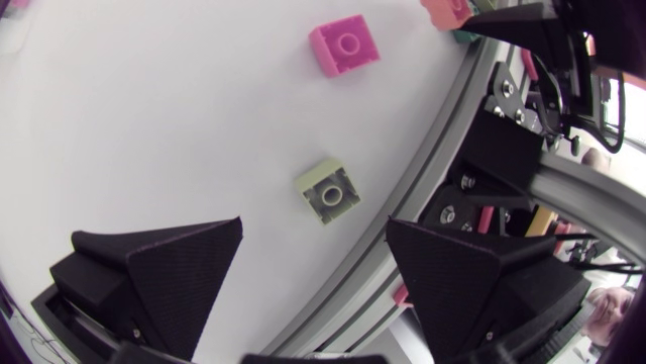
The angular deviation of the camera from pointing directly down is 27 degrees.
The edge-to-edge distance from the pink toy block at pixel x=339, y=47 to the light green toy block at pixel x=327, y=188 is 5.0 cm.
